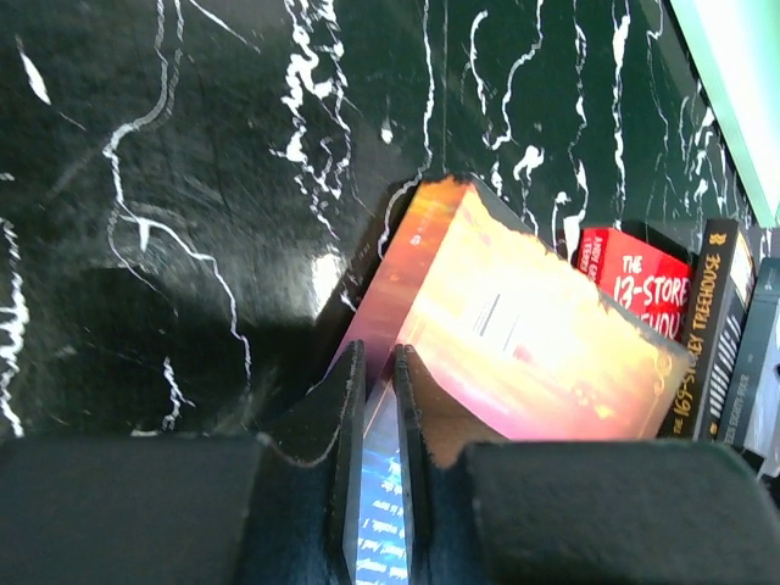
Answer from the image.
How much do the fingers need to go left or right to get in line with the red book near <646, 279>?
Seen from the wrist camera, the red book near <646, 279> is offset from the fingertips by 14.6 centimetres to the right.

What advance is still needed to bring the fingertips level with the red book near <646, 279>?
For the fingertips to be even with the red book near <646, 279>, the arm must advance 10.0 centimetres.

